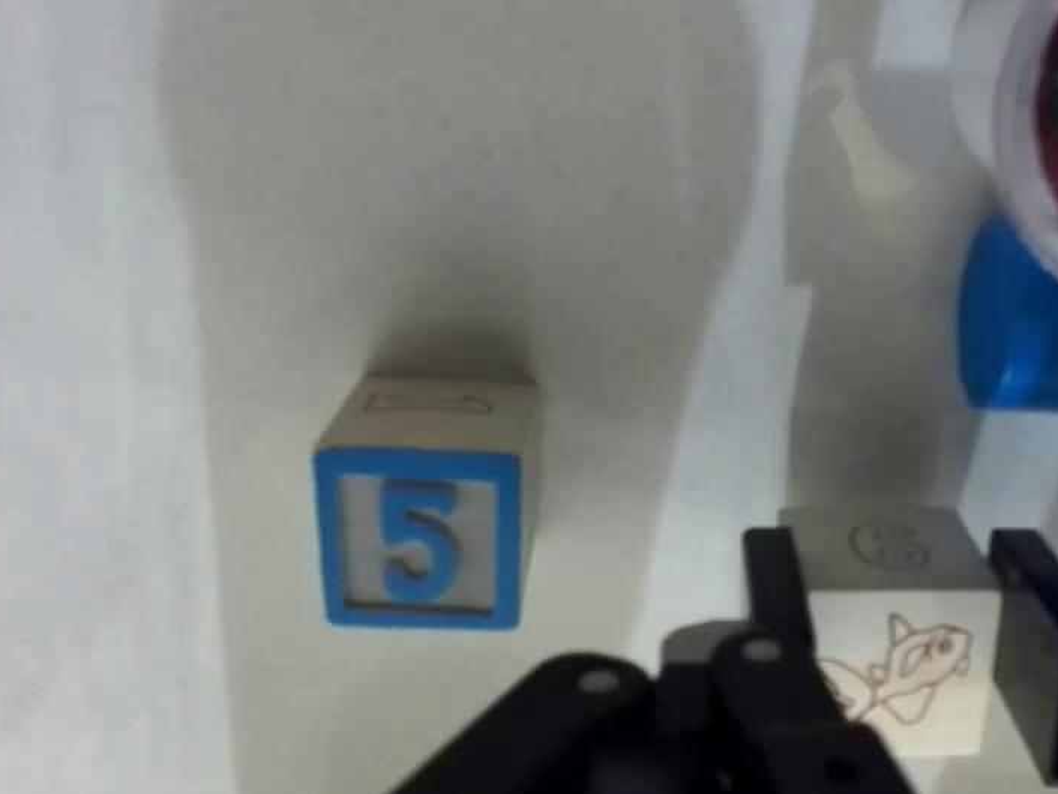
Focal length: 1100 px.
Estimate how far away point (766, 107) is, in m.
0.164
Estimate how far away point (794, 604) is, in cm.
14.3
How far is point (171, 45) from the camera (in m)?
0.157
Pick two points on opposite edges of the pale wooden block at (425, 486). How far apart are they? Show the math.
Actual size ≈ 3.9 cm
Endpoints: (422, 628), (428, 380)
Apparent size = √((428 - 422)² + (628 - 380)²) = 248 px
